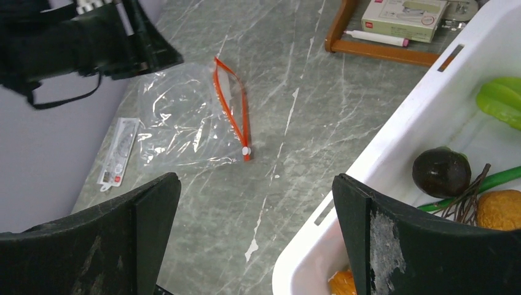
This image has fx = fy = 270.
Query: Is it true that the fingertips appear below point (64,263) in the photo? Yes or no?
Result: no
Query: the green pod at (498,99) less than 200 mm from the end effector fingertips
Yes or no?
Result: no
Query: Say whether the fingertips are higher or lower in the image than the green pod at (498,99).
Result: lower
